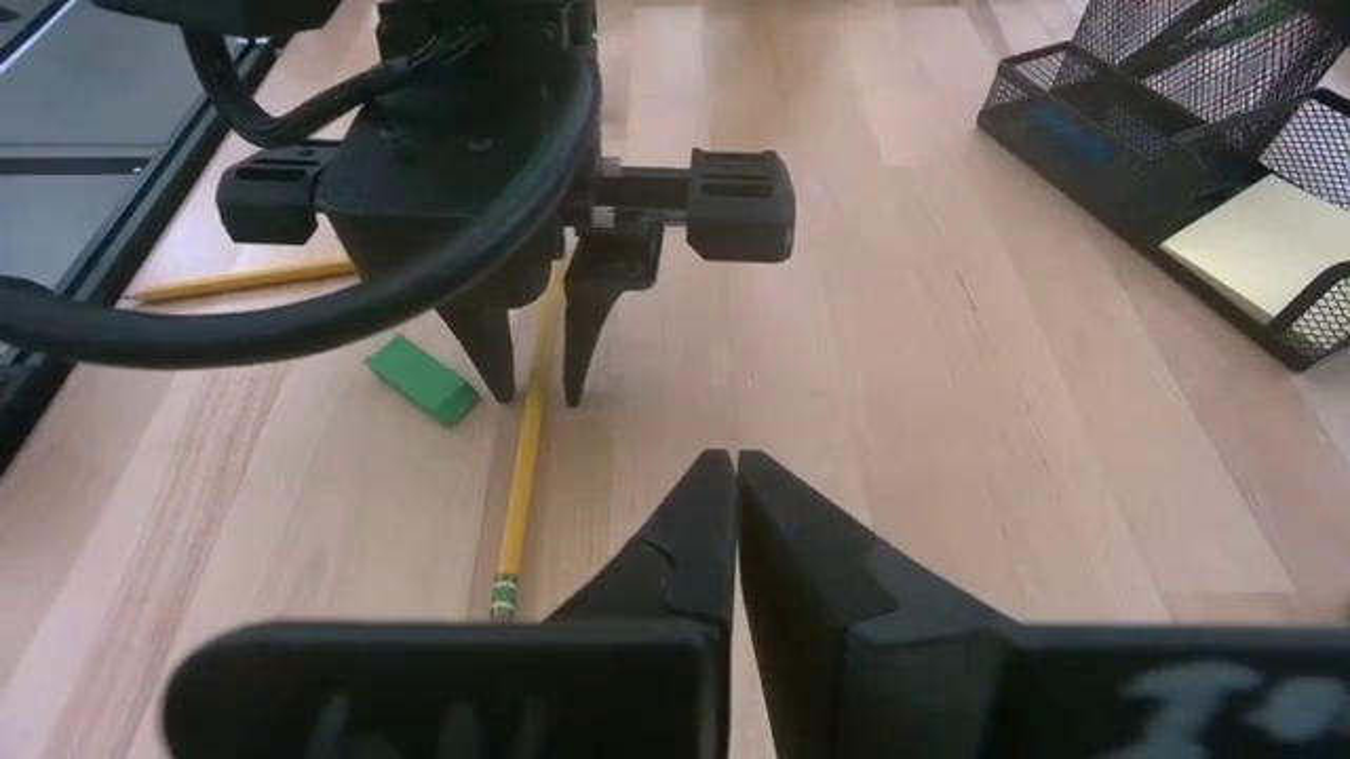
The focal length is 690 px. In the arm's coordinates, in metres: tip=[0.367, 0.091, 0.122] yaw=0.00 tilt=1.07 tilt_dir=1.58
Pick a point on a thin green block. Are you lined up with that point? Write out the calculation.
Thin green block: at (410, 370)
Spot straight below the gripper: (717, 713)
Offset right in the image ~ -0.122 m
Offset up in the image ~ 0.129 m
Image right, in the arm's axes = (cos(yaw), sin(yaw)) = (cos(0.00), sin(0.00)) = (1.000, 0.000)
Image up, in the arm's axes = (-sin(yaw), cos(yaw)) = (0.000, 1.000)
Move = offset right * image right + offset up * image up = -0.122 * (1.000, 0.000) + 0.129 * (0.000, 1.000) = (-0.122, 0.129) m
Goal = tip + move = (0.367, 0.091) + (-0.122, 0.129) = (0.245, 0.220) m
Distance to move = sqrt((-0.122)**2 + 0.129**2) = 0.178 m
Lined up (within 0.02 m)? 0.178 >= 0.02, so no
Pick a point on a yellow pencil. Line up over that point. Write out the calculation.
Yellow pencil: at (311, 270)
Spot straight below the gripper: (717, 713)
Offset right in the image ~ -0.185 m
Offset up in the image ~ 0.190 m
Image right, in the arm's axes = (cos(yaw), sin(yaw)) = (cos(0.00), sin(0.00)) = (1.000, 0.000)
Image up, in the arm's axes = (-sin(yaw), cos(yaw)) = (0.000, 1.000)
Move = offset right * image right + offset up * image up = -0.185 * (1.000, 0.000) + 0.190 * (0.000, 1.000) = (-0.185, 0.190) m
Goal = tip + move = (0.367, 0.091) + (-0.185, 0.190) = (0.182, 0.281) m
Distance to move = sqrt((-0.185)**2 + 0.190**2) = 0.265 m
Lined up before moving (within 0.02 m)? 0.265 >= 0.02, so no
